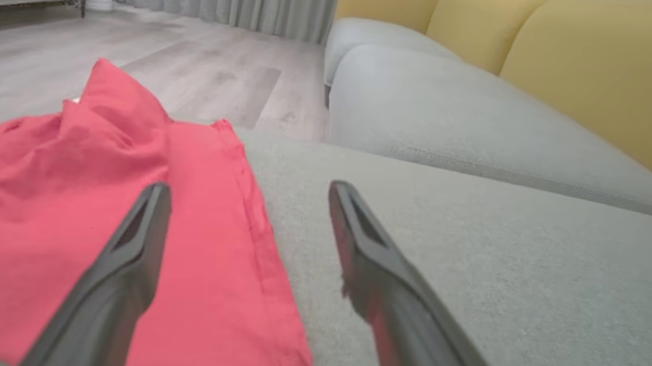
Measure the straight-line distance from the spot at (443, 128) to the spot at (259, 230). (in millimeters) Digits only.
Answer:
554
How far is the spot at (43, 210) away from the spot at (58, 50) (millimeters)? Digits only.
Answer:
1997
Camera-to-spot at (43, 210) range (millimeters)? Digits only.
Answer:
208
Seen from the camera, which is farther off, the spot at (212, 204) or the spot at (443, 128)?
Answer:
spot at (443, 128)
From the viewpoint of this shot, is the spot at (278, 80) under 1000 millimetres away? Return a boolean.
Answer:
false
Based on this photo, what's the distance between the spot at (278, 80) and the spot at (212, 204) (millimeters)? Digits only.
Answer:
1975
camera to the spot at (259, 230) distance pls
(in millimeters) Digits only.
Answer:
267
